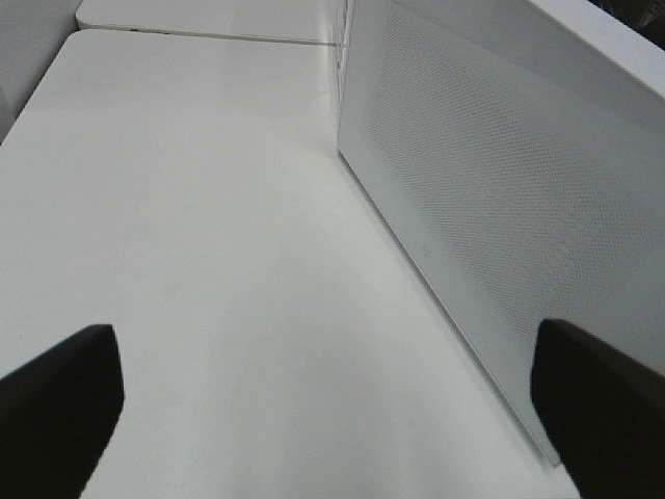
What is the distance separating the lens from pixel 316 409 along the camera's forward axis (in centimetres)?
33.7

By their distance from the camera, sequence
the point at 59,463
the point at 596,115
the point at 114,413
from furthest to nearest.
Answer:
1. the point at 596,115
2. the point at 114,413
3. the point at 59,463

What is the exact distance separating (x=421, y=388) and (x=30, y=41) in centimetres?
54.2

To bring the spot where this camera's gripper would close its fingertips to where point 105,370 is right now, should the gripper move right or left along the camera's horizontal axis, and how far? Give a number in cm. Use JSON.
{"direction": "left", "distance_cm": 4.8}

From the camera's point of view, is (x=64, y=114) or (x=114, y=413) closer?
(x=114, y=413)

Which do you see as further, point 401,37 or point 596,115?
point 401,37

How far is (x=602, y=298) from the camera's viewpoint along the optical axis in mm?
250

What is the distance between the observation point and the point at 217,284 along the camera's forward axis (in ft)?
1.305

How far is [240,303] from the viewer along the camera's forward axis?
1.272 ft

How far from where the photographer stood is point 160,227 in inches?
17.04

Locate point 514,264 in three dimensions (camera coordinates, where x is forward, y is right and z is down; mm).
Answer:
(304, 109, 22)

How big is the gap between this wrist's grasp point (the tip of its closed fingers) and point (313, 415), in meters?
0.232

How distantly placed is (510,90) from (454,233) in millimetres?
115

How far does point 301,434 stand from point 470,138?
0.694 feet

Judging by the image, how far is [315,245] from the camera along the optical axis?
43.1cm

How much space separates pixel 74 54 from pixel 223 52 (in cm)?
17.1

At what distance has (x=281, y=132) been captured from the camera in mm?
531

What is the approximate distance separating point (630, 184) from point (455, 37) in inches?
5.32

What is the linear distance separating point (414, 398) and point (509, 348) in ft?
0.234

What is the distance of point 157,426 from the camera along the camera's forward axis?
1.058ft

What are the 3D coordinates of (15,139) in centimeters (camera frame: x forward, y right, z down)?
(49.6, -30.2, -8.3)

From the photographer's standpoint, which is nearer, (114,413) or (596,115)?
(114,413)

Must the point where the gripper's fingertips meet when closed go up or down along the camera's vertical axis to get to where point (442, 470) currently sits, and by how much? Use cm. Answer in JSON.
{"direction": "down", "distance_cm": 11.8}

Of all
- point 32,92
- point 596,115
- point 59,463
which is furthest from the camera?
point 32,92

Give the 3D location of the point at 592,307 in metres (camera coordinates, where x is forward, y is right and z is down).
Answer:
(0.256, 0.130, 0.040)

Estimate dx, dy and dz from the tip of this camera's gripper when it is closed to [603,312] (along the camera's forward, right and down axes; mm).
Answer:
(131, 132, 10)

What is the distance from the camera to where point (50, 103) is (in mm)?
539
